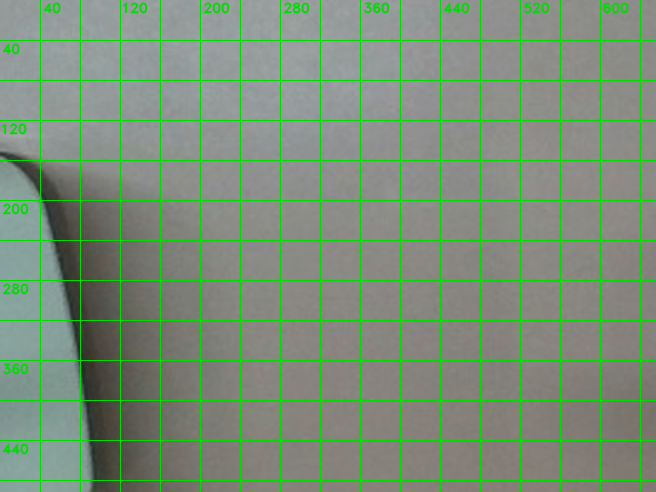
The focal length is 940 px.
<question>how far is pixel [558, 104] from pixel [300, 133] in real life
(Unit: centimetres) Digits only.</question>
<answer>15.7</answer>
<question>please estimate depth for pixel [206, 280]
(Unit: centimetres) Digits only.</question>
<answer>61.1</answer>
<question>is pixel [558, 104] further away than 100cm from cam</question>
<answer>no</answer>
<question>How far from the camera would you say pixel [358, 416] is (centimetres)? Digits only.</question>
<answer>60.0</answer>
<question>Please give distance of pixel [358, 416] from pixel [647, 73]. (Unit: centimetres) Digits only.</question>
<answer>27.8</answer>
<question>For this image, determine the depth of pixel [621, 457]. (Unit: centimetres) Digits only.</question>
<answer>56.6</answer>
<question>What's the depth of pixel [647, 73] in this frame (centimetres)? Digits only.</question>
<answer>53.7</answer>
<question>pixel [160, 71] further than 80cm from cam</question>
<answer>no</answer>
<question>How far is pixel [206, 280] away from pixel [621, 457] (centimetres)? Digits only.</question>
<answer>28.5</answer>
